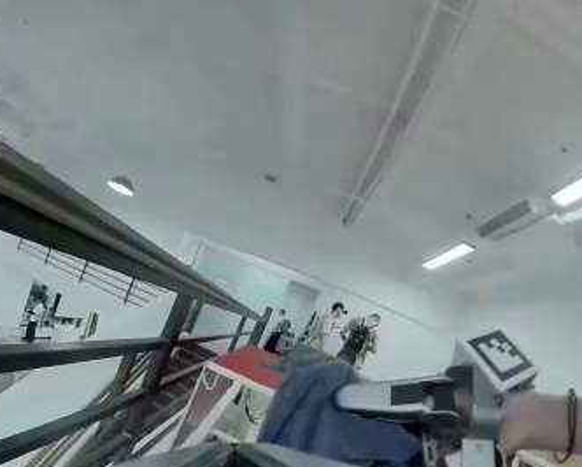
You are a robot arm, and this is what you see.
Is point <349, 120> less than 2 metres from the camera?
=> no
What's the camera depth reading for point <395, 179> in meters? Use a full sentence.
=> The range from the camera to point <395, 179> is 4.29 metres.
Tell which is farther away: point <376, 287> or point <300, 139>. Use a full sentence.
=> Ranking point <376, 287> and point <300, 139> by depth, the farther comes out as point <376, 287>.
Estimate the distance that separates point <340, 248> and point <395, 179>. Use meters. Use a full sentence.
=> The vector from point <340, 248> to point <395, 179> has a length of 2.02 metres.
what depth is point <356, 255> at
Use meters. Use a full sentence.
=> The camera sees point <356, 255> at a depth of 5.86 metres.
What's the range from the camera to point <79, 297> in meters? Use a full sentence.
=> The depth of point <79, 297> is 4.97 metres.
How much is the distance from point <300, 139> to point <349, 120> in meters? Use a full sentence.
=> Between point <300, 139> and point <349, 120>, the distance is 0.84 metres.
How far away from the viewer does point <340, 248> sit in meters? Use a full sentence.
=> From where the picture was taken, point <340, 248> is about 5.84 metres away.
